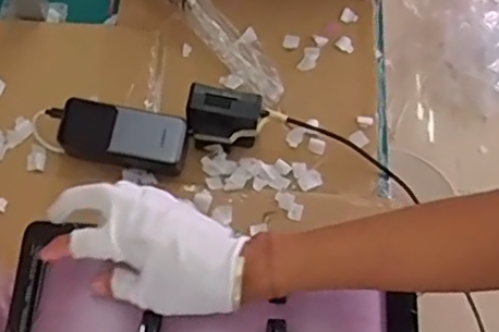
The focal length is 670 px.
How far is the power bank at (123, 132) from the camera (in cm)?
71.9
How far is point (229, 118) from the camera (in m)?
0.71
